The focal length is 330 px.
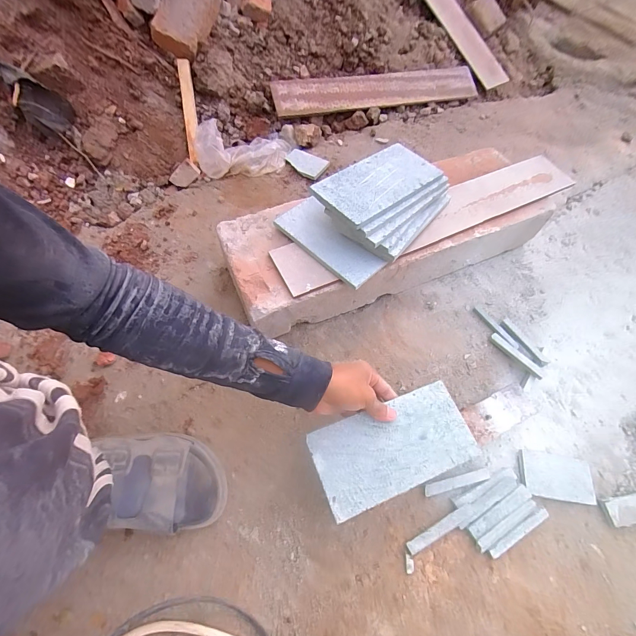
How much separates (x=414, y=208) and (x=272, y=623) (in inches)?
22.71

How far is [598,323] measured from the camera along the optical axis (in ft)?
2.037

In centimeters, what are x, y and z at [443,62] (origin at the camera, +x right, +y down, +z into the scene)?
(37.4, -76.2, 98.8)

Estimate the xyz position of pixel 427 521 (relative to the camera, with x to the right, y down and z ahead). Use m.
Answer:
(0.147, 0.274, 0.445)

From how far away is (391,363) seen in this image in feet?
1.827

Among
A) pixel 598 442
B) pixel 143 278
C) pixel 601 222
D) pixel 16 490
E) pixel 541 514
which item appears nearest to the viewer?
pixel 16 490

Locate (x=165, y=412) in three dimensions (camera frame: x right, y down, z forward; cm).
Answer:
(-23.0, 14.3, 50.1)

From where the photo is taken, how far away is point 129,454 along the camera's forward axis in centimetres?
41.4

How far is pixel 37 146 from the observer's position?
2.298 ft

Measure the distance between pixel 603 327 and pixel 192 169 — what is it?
902 mm

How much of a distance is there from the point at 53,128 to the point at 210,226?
37.5cm

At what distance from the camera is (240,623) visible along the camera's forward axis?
38.3 cm

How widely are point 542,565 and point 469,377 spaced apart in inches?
10.11

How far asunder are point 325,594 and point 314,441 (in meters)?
0.186

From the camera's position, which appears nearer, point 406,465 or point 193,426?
point 406,465

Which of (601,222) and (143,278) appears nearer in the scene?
(143,278)

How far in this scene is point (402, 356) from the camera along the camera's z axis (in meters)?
0.562

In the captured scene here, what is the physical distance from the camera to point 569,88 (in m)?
1.080

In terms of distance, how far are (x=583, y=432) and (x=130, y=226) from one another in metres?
0.903

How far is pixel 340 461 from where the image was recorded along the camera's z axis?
392 millimetres

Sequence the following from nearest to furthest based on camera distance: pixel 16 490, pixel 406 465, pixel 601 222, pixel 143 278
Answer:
pixel 16 490 → pixel 143 278 → pixel 406 465 → pixel 601 222

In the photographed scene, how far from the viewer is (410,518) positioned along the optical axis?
0.446 meters
